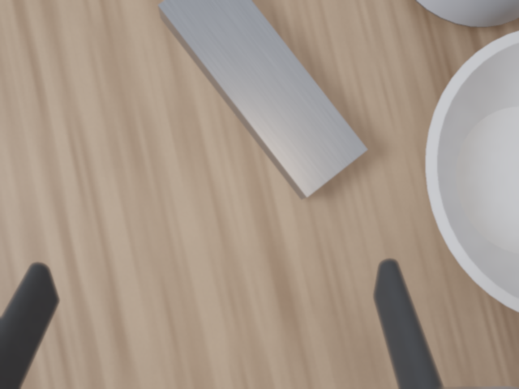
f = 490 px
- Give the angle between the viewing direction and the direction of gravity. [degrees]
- 8 deg.
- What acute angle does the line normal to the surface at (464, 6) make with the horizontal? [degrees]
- 0 deg.
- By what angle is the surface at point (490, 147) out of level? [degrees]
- 0 deg.
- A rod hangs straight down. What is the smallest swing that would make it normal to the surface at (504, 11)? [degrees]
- 90 deg.
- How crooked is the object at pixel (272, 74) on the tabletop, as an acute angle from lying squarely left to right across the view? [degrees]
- 52 deg.
